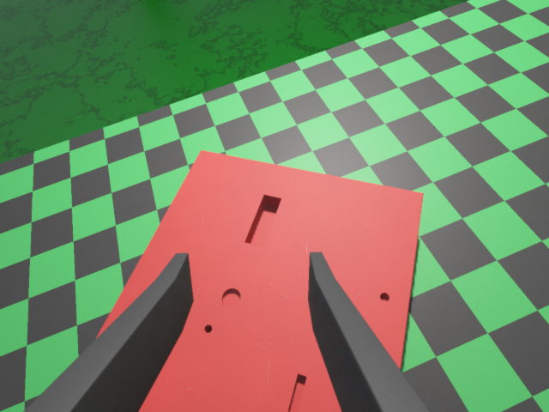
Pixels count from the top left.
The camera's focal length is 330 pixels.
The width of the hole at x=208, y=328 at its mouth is 0.5 cm.
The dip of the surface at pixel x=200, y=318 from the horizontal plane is 0 degrees.
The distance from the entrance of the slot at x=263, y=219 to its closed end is 1.2 cm.
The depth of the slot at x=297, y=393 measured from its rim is 0.5 cm.
